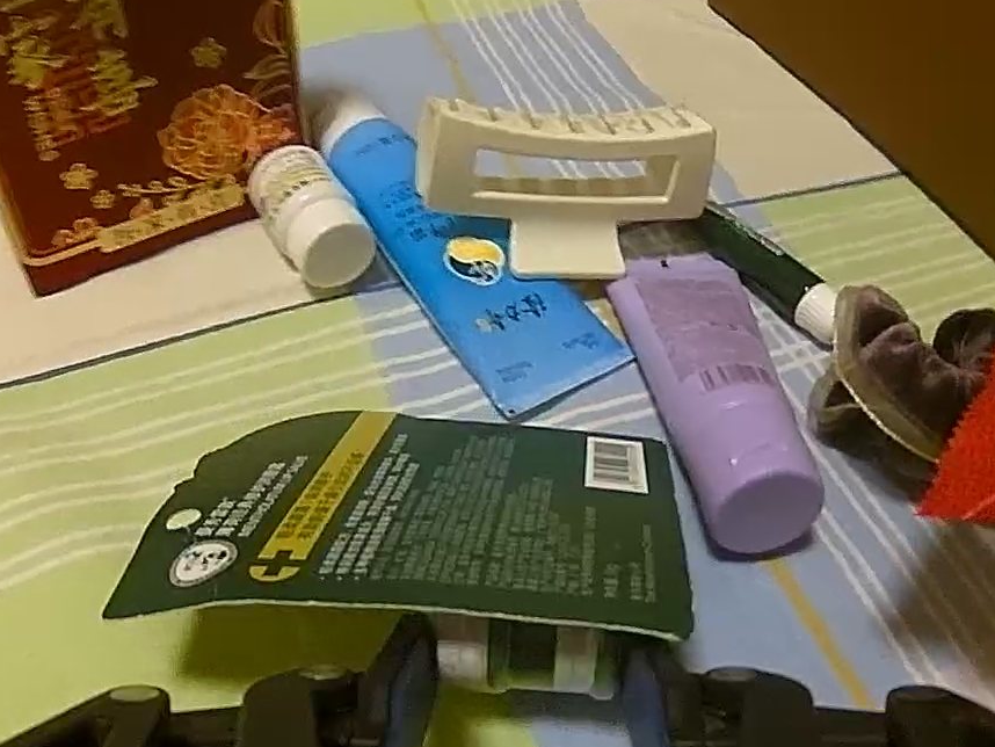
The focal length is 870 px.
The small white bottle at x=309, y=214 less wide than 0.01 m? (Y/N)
N
